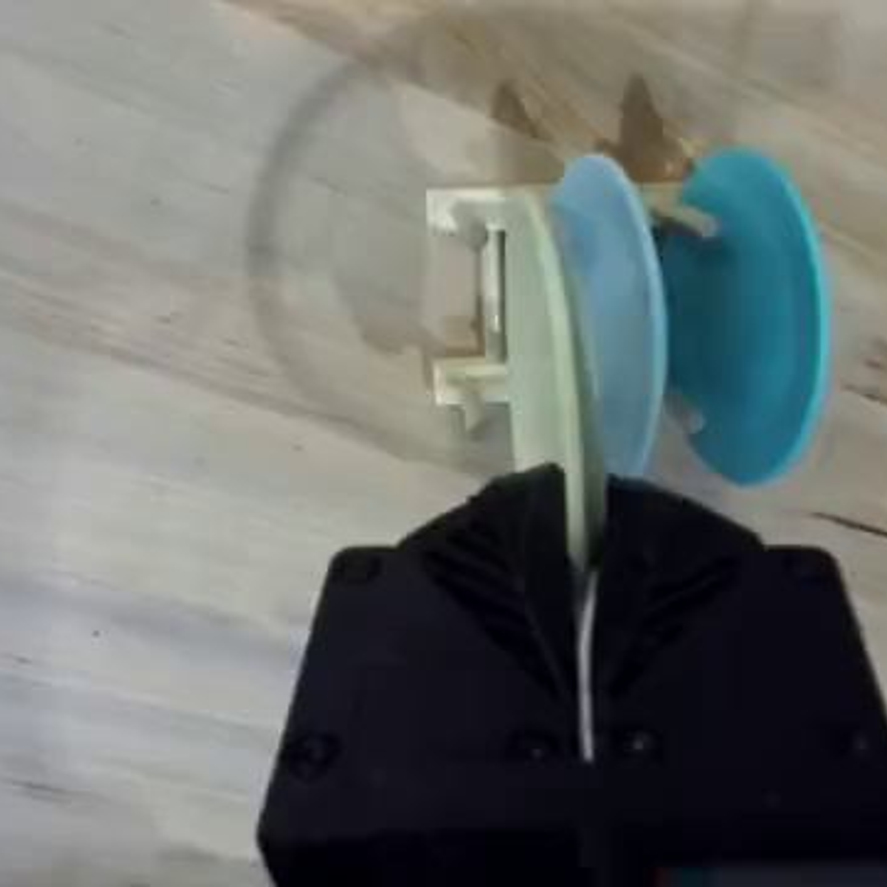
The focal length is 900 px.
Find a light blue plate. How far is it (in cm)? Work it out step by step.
Location: (599, 210)
Edge pixels: (588, 155), (650, 449)
Span in the image = √((650 - 588)² + (449 - 155)²) = 300 px
Actual span ≈ 9.6 cm
Distance = focal length · actual span / span in the image = 900 · 9.6 / 300 = 28.8 cm
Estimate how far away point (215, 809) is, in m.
0.415
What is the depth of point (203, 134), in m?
0.321
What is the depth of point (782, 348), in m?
0.281
